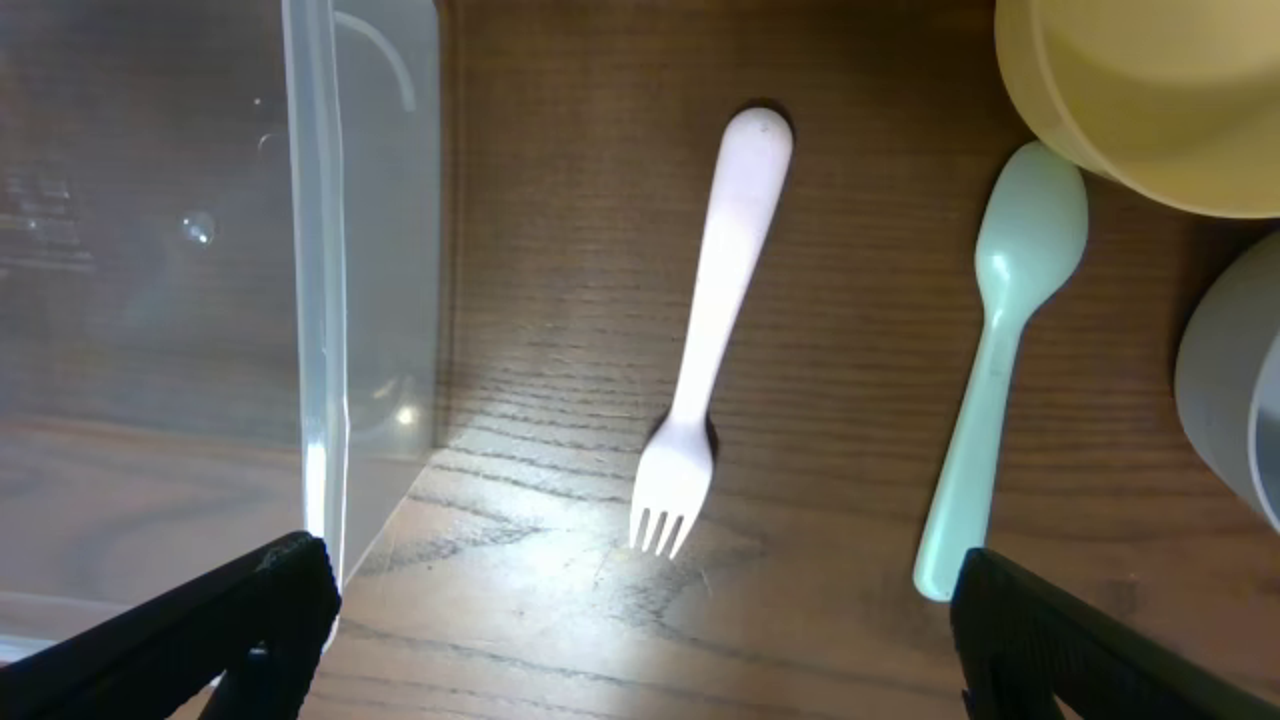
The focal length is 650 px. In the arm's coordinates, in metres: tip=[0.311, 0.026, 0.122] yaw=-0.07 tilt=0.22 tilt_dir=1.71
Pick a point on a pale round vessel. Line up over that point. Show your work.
Pale round vessel: at (1237, 401)
Going straight down, the gripper lands at: (653, 375)
Error right in the picture ≈ 0.160 m
Error up in the picture ≈ 0.005 m (as if seen from straight overhead; perspective puts the point's pixel below the landing spot)
Picture right, in the arm's axes = (cos(yaw), sin(yaw)) = (cos(-0.07), sin(-0.07)) = (0.998, -0.070)
Picture up, in the arm's axes = (-sin(yaw), cos(yaw)) = (0.070, 0.998)
Move = error right × picture right + error up × picture up = 0.160 × (0.998, -0.070) + 0.005 × (0.070, 0.998) = (0.160, -0.006) m
Target = tip + move = (0.311, 0.026) + (0.160, -0.006) = (0.471, 0.020) m
Length of the move = √(0.160² + (-0.006)²) = 0.160 m
Already lined up (within 0.02 m)? 0.160 ≥ 0.02, so no
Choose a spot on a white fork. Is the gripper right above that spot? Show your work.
White fork: at (699, 343)
Going straight down, the gripper lands at: (653, 375)
Error right in the picture ≈ 0.015 m
Error up in the picture ≈ 0.012 m
Picture right, in the arm's axes = (cos(yaw), sin(yaw)) = (cos(-0.07), sin(-0.07)) = (0.998, -0.070)
Picture up, in the arm's axes = (-sin(yaw), cos(yaw)) = (0.070, 0.998)
Move = error right × picture right + error up × picture up = 0.015 × (0.998, -0.070) + 0.012 × (0.070, 0.998) = (0.016, 0.011) m
Target = tip + move = (0.311, 0.026) + (0.016, 0.011) = (0.327, 0.037) m
Length of the move = √(0.016² + 0.011²) = 0.019 m
Lined up (within 0.02 m)? 0.019 < 0.02, so yes
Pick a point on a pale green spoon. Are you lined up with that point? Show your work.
Pale green spoon: at (1001, 361)
Going straight down, the gripper lands at: (653, 375)
Error right in the picture ≈ 0.114 m
Error up in the picture ≈ 0.008 m
Picture right, in the arm's axes = (cos(yaw), sin(yaw)) = (cos(-0.07), sin(-0.07)) = (0.998, -0.070)
Picture up, in the arm's axes = (-sin(yaw), cos(yaw)) = (0.070, 0.998)
Move = error right × picture right + error up × picture up = 0.114 × (0.998, -0.070) + 0.008 × (0.070, 0.998) = (0.114, 0.000) m
Target = tip + move = (0.311, 0.026) + (0.114, 0.000) = (0.425, 0.026) m
Length of the move = √(0.114² + 0.000²) = 0.114 m
Lined up (within 0.02 m)? 0.114 ≥ 0.02, so no
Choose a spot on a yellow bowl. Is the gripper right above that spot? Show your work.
Yellow bowl: at (1159, 101)
Going straight down, the gripper lands at: (653, 375)
Error right in the picture ≈ 0.151 m
Error up in the picture ≈ 0.089 m
Picture right, in the arm's axes = (cos(yaw), sin(yaw)) = (cos(-0.07), sin(-0.07)) = (0.998, -0.070)
Picture up, in the arm's axes = (-sin(yaw), cos(yaw)) = (0.070, 0.998)
Move = error right × picture right + error up × picture up = 0.151 × (0.998, -0.070) + 0.089 × (0.070, 0.998) = (0.157, 0.078) m
Target = tip + move = (0.311, 0.026) + (0.157, 0.078) = (0.468, 0.104) m
Length of the move = √(0.157² + 0.078²) = 0.175 m
Lined up (within 0.02 m)? 0.175 ≥ 0.02, so no
